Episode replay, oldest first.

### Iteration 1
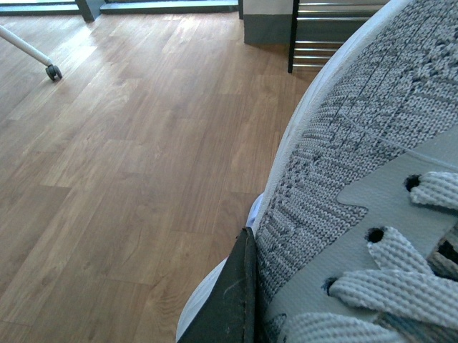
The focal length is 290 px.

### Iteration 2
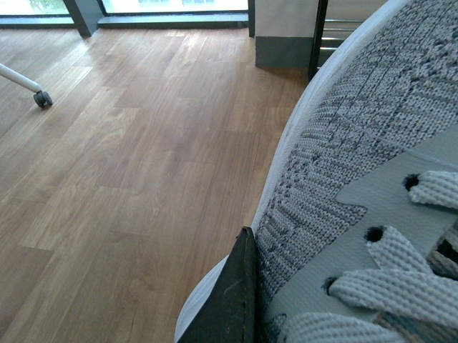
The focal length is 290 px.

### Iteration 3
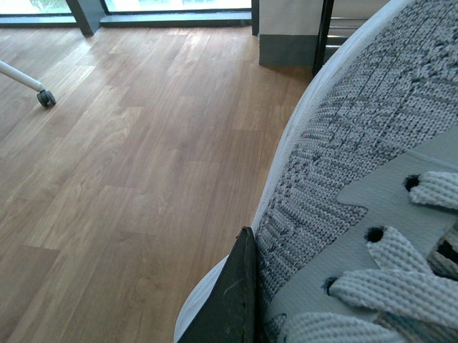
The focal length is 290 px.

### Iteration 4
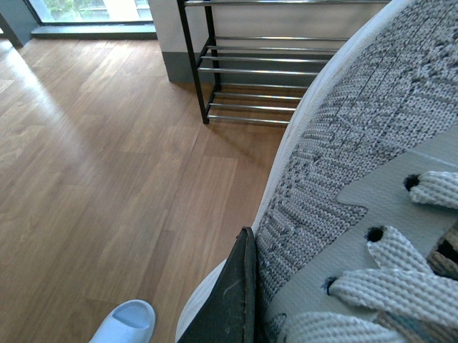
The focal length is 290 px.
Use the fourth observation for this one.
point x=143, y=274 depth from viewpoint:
59 centimetres
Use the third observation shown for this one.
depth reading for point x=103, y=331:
50 centimetres
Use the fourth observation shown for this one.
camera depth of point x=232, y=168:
75 centimetres
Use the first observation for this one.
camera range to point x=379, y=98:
8 centimetres
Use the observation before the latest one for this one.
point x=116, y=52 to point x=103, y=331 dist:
106 centimetres
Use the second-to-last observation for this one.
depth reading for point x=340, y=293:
6 centimetres
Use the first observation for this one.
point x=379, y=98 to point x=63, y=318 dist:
64 centimetres
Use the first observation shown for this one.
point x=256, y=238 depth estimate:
9 centimetres
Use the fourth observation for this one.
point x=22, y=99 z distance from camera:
109 centimetres
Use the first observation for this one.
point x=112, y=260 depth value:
59 centimetres
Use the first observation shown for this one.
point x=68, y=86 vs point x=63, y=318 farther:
point x=68, y=86
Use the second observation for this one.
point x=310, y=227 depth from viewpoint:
7 centimetres
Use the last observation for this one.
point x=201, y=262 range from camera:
59 centimetres
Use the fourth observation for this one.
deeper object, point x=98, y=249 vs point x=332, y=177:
point x=98, y=249
